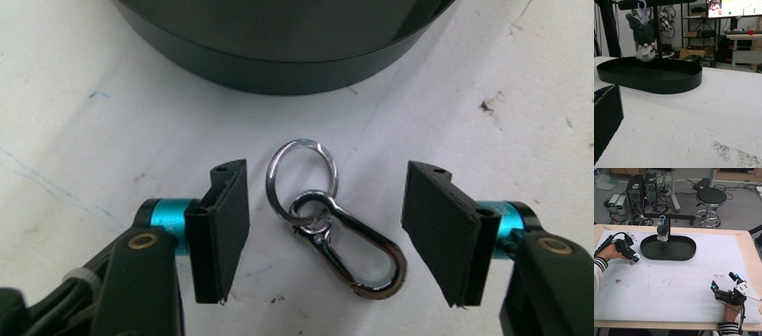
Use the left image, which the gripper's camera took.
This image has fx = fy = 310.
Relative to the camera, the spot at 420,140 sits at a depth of 4.8 in.
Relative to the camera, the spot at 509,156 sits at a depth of 4.9 in.
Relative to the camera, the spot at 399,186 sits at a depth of 4.7 in.
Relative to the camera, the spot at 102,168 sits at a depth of 4.3 in.
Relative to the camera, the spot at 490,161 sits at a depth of 4.9 in.
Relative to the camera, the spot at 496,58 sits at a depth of 5.1 in.
